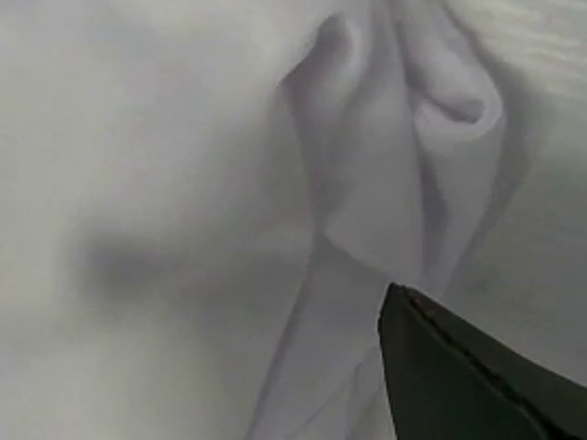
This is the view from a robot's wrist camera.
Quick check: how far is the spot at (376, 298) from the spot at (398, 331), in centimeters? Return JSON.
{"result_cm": 4.4}
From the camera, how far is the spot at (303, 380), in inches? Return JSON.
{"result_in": 7.7}
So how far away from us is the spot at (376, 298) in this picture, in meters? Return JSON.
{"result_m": 0.188}
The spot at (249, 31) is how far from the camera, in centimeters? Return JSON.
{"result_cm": 15.2}
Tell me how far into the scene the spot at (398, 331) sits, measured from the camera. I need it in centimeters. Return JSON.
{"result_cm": 14.4}
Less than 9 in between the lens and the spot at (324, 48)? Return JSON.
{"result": true}
